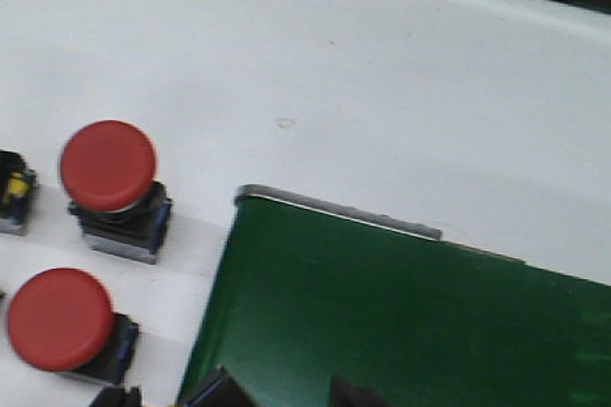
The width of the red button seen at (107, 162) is 3.6cm.
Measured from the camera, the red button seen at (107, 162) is 24.5cm away.
